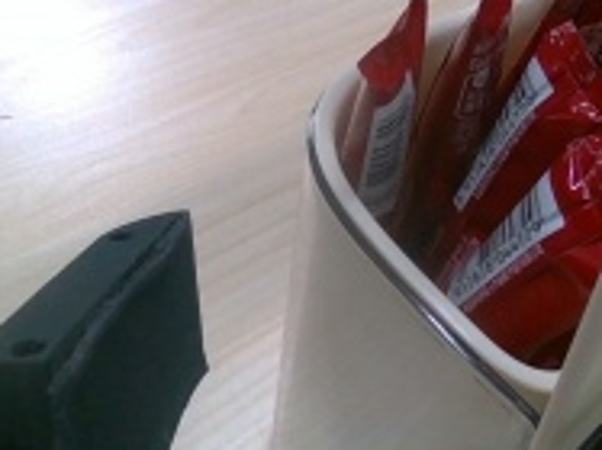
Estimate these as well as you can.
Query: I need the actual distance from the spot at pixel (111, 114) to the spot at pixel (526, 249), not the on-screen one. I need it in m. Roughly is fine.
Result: 0.25 meters
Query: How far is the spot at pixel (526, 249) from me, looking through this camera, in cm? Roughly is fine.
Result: 11 centimeters
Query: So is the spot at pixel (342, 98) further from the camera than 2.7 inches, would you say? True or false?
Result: true
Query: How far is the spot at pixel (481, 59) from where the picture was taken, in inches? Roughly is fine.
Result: 5 inches
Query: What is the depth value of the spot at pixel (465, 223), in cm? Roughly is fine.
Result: 14 centimeters
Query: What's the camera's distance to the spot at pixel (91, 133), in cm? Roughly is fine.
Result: 31 centimeters
